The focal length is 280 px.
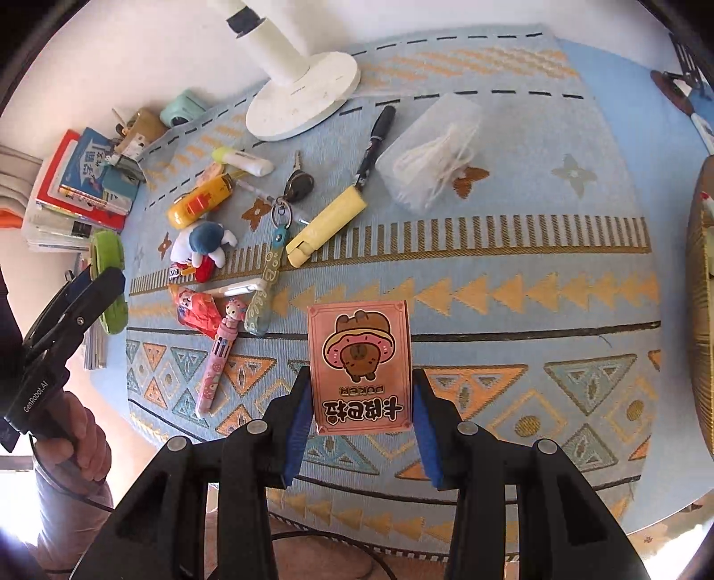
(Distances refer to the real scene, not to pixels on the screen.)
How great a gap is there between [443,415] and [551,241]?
0.516ft

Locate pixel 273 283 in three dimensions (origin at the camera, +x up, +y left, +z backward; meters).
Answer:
(0.019, 0.080, -0.237)

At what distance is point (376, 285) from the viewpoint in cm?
20.4

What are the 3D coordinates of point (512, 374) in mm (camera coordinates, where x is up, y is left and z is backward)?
(-46, -100, -160)

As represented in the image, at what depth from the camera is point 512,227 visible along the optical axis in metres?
0.171

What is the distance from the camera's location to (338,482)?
199mm

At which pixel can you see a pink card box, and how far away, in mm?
(360,366), 105 mm

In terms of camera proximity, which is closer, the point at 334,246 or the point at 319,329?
the point at 319,329

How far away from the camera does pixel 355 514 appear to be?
189 millimetres

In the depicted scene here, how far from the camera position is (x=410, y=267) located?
0.197 meters

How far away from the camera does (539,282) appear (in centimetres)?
16.1

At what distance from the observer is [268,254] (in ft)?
0.798

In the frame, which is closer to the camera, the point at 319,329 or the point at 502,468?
the point at 502,468

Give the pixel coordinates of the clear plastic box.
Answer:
[431,147]

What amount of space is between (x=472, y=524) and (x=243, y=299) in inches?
10.19

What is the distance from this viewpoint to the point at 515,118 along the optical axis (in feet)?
0.563

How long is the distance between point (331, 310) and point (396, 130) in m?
0.197

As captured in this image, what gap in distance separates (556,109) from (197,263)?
406mm

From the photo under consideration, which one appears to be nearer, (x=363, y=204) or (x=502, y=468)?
(x=502, y=468)
